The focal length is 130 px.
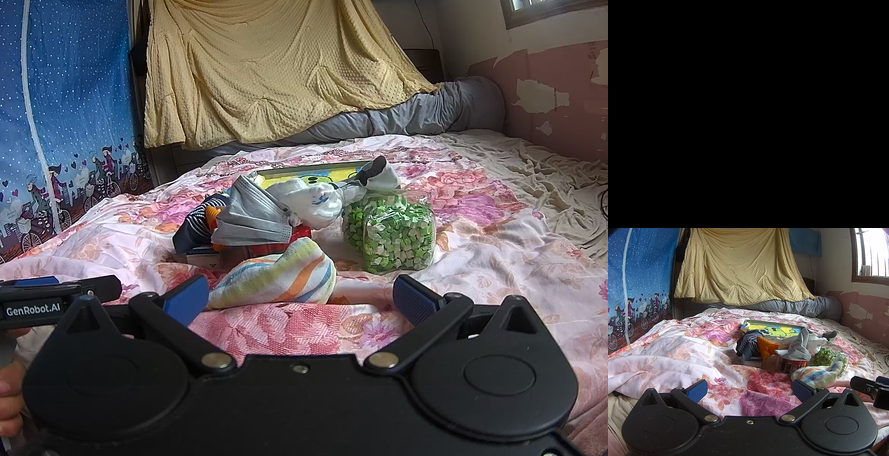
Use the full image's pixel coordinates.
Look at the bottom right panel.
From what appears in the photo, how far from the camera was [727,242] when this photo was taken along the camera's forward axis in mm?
1407

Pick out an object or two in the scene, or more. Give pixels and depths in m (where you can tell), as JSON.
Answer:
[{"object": "window", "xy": [871, 252]}, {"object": "yellow dotted blanket", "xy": [738, 266], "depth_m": 1.469}, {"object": "cartoon-printed board", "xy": [776, 330], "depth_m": 0.704}, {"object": "grey bolster", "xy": [806, 306], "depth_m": 1.264}, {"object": "bed", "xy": [666, 340], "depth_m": 0.320}, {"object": "navy striped cloth", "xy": [749, 340], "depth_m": 0.359}]

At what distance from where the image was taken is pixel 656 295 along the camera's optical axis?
955 mm

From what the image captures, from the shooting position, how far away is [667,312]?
3.988ft

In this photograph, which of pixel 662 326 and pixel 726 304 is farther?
pixel 726 304

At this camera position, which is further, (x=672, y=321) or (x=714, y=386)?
(x=672, y=321)

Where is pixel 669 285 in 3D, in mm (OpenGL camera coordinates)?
(-917, 727, -1153)

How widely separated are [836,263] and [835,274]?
182mm

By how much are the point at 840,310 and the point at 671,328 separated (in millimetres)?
1613

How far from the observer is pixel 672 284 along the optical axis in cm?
120.2

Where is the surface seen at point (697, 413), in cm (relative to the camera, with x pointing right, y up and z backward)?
(-3.0, -3.5, -6.3)

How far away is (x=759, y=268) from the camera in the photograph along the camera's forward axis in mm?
1474

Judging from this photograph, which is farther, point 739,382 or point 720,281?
point 720,281

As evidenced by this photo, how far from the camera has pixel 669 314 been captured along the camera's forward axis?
1.26m

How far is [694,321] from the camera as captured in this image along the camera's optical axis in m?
0.70

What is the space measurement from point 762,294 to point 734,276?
448 millimetres

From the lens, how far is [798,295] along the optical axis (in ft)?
4.10

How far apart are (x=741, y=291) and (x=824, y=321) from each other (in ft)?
3.00
